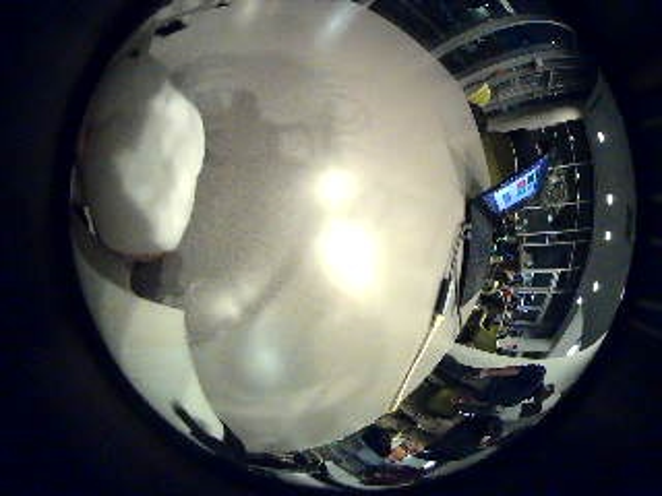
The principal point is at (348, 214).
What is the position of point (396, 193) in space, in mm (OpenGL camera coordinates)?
(52, 17, -180)

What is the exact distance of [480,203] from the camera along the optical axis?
32.6cm

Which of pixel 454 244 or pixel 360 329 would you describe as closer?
pixel 360 329

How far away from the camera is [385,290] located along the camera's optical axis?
0.16 m

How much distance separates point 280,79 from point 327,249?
16.3cm

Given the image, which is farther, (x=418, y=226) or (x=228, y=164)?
(x=418, y=226)

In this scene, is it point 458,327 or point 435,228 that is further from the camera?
point 458,327

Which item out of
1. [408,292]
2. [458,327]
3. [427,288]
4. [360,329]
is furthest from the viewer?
[458,327]

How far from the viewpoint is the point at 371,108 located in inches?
6.78

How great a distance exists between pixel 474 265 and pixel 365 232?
360 mm

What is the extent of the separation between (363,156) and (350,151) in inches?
0.60

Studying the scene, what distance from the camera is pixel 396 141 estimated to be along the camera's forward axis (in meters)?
0.19

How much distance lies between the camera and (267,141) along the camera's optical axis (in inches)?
4.14

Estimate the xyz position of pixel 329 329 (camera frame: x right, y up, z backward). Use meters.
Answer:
(-0.020, -0.112, -0.118)

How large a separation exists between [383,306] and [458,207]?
0.862 feet

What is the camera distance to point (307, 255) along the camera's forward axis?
0.12 metres

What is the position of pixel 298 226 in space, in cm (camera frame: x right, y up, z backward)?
(-4.1, -1.4, -11.5)

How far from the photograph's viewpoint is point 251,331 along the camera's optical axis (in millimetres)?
82

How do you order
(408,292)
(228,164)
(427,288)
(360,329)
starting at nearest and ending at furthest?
(228,164)
(360,329)
(408,292)
(427,288)

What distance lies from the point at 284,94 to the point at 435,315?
37.4 cm

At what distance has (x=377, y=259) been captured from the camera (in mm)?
155

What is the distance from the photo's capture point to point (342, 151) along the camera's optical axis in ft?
0.47

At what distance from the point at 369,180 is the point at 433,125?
0.23m
